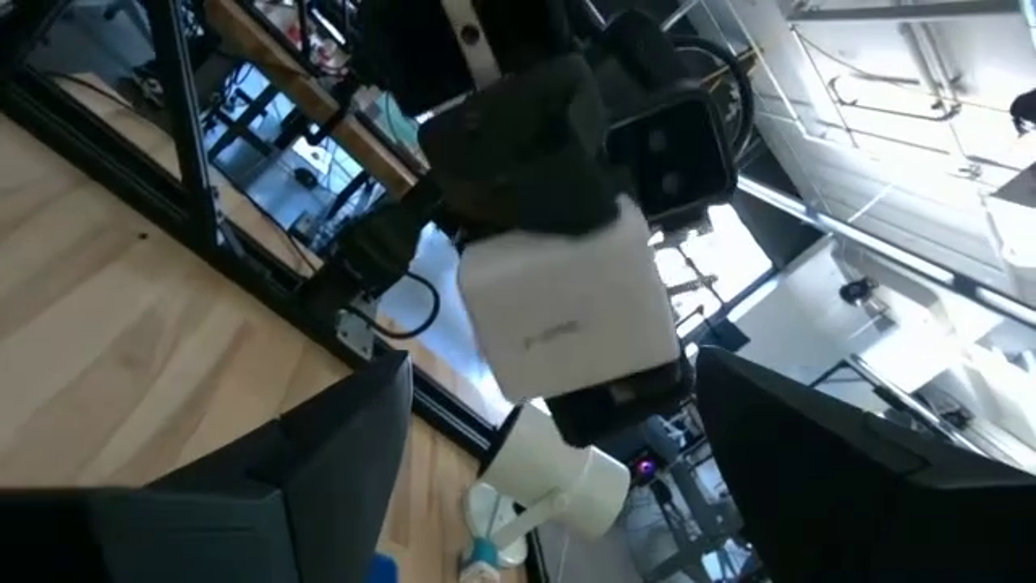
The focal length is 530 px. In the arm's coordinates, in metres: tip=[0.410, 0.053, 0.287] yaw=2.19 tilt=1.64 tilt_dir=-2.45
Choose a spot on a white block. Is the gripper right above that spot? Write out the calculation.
White block: pixel (565, 316)
Spot straight below the gripper: below the image
Gap right in the image ≈ -0.004 m
Gap up in the image ≈ 0.019 m
Image right, in the arm's axes = (cos(yaw), sin(yaw)) = (cos(2.19), sin(2.19)) = (-0.580, 0.814)
Image up, in the arm's axes = (-sin(yaw), cos(yaw)) = (-0.814, -0.580)
Move = gap right × image right + gap up × image up = -0.004 × (-0.580, 0.814) + 0.019 × (-0.814, -0.580) = (-0.013, -0.014) m
Goal = tip + move = (0.410, 0.053) + (-0.013, -0.014) = (0.397, 0.039) m
Distance to move = √((-0.013)² + (-0.014)²) = 0.019 m
Lined up (within 0.02 m)? 0.019 < 0.02, so yes
